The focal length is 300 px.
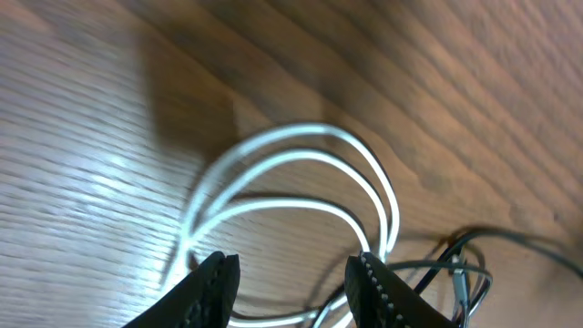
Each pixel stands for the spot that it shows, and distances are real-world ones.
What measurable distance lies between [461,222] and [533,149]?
2.38 inches

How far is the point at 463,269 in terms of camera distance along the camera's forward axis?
0.186 m

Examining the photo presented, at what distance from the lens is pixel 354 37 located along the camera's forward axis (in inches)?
4.61

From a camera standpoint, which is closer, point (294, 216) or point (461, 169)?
point (294, 216)

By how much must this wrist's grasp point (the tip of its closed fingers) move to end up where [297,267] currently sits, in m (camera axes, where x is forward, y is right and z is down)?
(0.054, 0.003, 0.018)

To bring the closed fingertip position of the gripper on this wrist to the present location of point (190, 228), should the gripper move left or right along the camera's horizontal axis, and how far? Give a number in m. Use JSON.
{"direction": "left", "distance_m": 0.042}

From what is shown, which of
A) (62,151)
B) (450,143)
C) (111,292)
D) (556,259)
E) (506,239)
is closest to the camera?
(62,151)

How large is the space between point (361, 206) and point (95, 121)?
117mm

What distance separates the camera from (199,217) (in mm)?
123

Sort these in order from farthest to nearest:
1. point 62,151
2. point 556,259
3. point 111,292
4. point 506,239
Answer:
point 556,259 > point 506,239 > point 111,292 > point 62,151

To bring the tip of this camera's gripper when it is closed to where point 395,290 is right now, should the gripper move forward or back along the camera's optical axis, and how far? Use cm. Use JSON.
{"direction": "back", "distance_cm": 2.6}

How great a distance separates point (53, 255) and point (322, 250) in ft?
0.371

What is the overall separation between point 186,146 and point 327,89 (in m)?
0.060

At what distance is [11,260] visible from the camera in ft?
0.350

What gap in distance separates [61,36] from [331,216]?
12.3cm

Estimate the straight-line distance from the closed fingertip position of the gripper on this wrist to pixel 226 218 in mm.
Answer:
44

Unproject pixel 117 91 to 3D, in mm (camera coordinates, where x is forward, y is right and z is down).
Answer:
(98, -59, -24)

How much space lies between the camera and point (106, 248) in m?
0.116

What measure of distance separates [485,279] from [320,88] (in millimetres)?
184

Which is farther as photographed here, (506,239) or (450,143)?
(506,239)

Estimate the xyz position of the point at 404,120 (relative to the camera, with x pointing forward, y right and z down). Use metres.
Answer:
(0.138, 0.051, -0.020)

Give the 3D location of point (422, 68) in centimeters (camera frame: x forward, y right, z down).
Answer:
(13.1, 5.7, -4.3)

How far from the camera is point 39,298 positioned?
115 mm

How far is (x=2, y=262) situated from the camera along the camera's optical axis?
10.6 centimetres

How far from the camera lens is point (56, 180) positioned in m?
0.102

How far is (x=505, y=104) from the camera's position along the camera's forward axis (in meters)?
0.154
